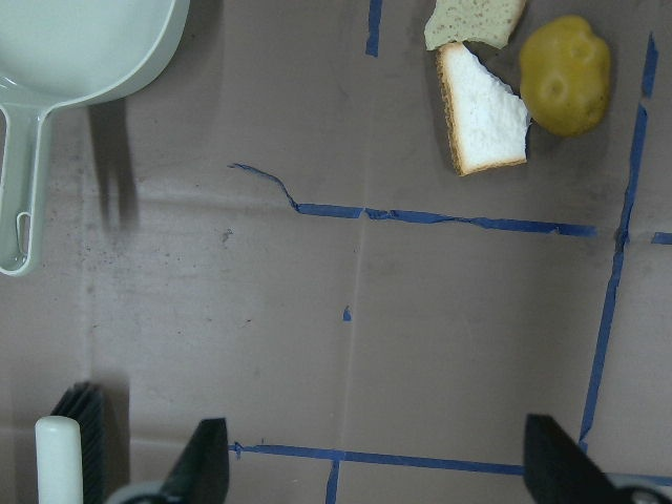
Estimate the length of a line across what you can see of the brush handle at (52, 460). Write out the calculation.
Actual size ≈ 3.9 cm
Edges: (36, 461), (80, 459)
Size in pixels = √((80 - 36)² + (461 - 459)²) = 44 px
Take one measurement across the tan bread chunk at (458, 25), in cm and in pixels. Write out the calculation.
Actual size ≈ 7.3 cm
Edges: (425, 25), (515, 25)
Size in pixels = 515 - 425 = 90 px
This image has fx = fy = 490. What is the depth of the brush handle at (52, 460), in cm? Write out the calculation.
Depth = focal length · actual size / size in pixels = 490 · 3.9 / 44 = 43.4 cm
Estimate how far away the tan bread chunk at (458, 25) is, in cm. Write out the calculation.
Depth = focal length · actual size / size in pixels = 490 · 7.3 / 90 = 39.7 cm
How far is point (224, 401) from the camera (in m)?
0.474
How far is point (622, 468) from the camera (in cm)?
47.6
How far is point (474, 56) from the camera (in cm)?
40.5
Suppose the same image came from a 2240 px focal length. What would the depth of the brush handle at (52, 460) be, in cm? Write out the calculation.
Depth = focal length · actual size / size in pixels = 2240 · 3.9 / 44 = 198.5 cm
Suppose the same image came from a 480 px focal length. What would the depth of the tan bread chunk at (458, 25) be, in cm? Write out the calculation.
Depth = focal length · actual size / size in pixels = 480 · 7.3 / 90 = 38.9 cm
